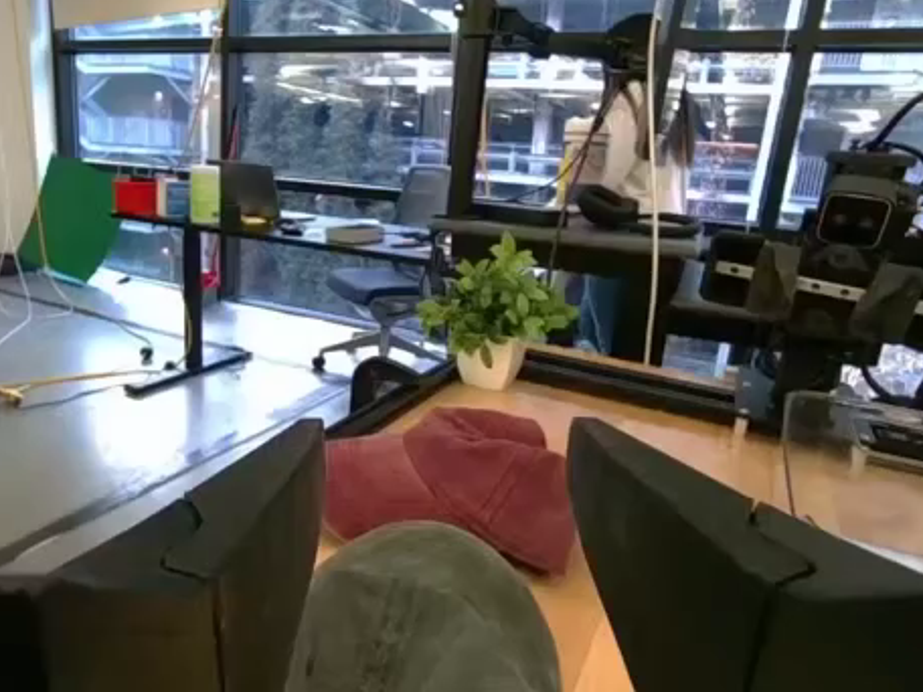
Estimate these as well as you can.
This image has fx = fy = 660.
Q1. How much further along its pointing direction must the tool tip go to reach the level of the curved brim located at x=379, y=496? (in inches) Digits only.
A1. 11.5

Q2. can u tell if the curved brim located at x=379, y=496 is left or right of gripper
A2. left

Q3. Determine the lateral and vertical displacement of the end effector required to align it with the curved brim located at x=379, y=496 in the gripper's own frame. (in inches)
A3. 0.8 to the left, 8.1 down

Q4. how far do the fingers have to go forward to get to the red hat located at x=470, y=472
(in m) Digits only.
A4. 0.303

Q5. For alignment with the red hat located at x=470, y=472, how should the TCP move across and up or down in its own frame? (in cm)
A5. 4.3 to the right, 19.2 down

